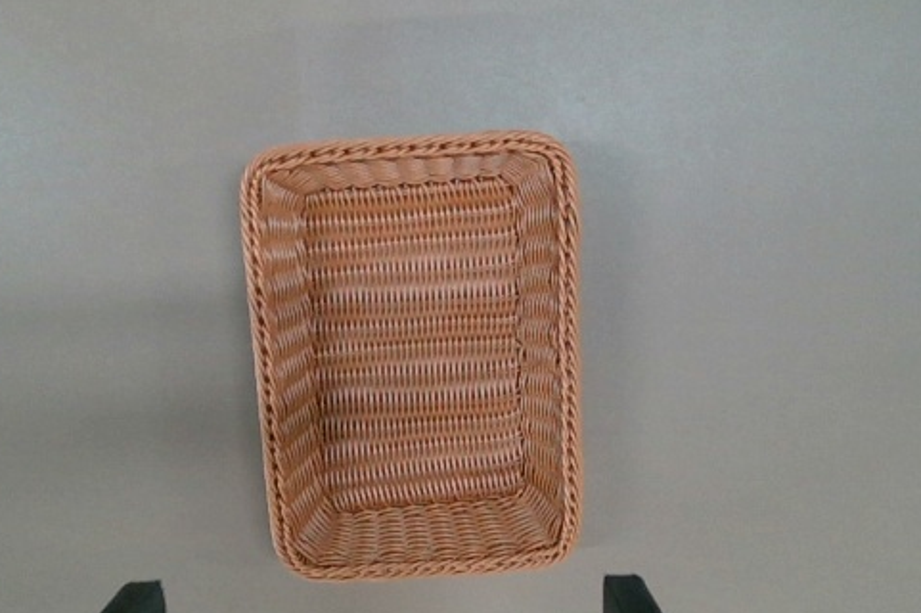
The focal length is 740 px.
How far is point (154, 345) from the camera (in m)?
0.622
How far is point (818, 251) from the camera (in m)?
0.604
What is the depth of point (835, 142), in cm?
58.8
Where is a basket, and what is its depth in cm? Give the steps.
Location: (412, 261)
Edges: (405, 139), (429, 573)
Size in pixels = √((429 − 405)² + (573 − 139)²) = 435 px
Actual size ≈ 34.0 cm
Distance = focal length × actual size / size in pixels = 740 × 34.0 / 435 = 57.8 cm
